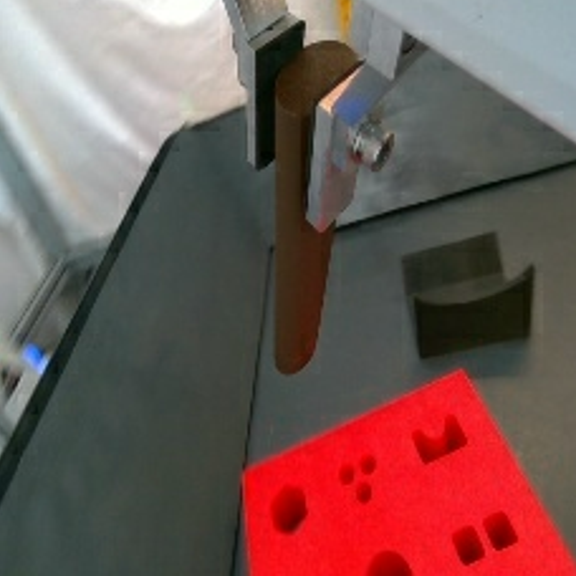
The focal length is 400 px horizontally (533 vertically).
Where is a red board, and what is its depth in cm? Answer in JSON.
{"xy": [425, 483], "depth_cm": 32.8}
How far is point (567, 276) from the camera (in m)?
0.466
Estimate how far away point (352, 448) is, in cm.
36.9
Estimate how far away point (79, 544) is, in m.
0.324
